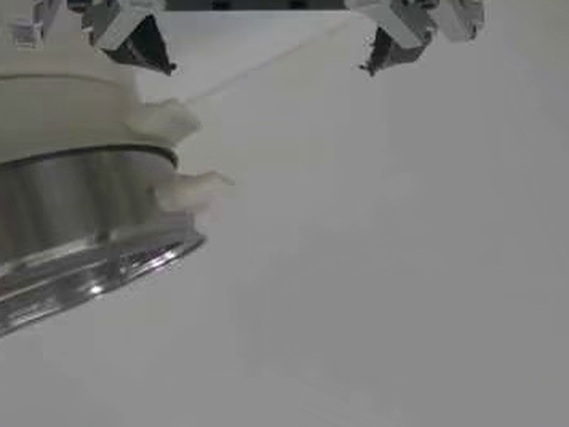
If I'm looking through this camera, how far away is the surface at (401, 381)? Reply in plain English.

Somewhere near 0.664 meters.

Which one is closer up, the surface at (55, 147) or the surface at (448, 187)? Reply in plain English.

That's the surface at (55, 147).

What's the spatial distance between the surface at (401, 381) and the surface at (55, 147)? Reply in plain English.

I get 0.512 meters.

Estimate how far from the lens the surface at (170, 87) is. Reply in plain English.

Close to 0.668 meters.

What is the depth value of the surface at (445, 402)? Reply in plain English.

I'd say 0.652 meters.

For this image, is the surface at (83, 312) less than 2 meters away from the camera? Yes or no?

Yes

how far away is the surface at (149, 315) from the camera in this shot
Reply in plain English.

Close to 0.739 meters.

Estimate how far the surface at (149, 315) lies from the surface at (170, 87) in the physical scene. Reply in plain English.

Around 0.313 meters, point to point.

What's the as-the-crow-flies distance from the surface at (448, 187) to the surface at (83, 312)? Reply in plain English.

About 0.530 meters, straight-line.

